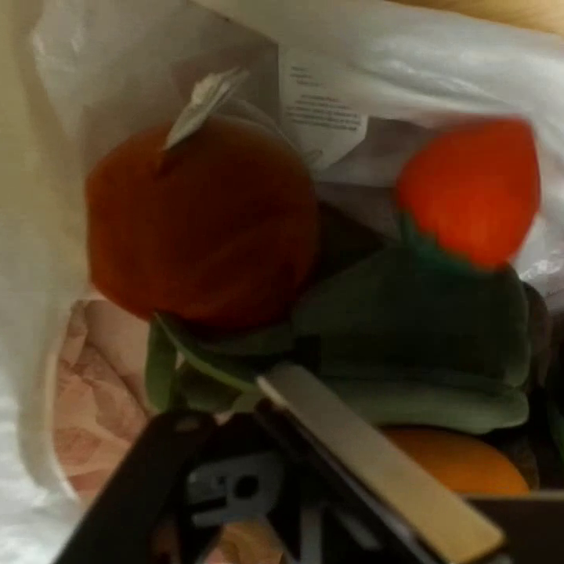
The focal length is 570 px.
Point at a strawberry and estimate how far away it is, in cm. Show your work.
Position in the image: (475, 188)
Opposite edges: (441, 247), (508, 118)
Span in pixels = sqrt((508 - 441)^2 + (247 - 118)^2) = 145 px
Real span ≈ 4.1 cm
Distance from the camera = focal length * real span / span in pixels = 570 * 4.1 / 145 = 16.1 cm
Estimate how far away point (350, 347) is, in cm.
16.8
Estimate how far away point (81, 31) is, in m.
0.186
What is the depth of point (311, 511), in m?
0.100
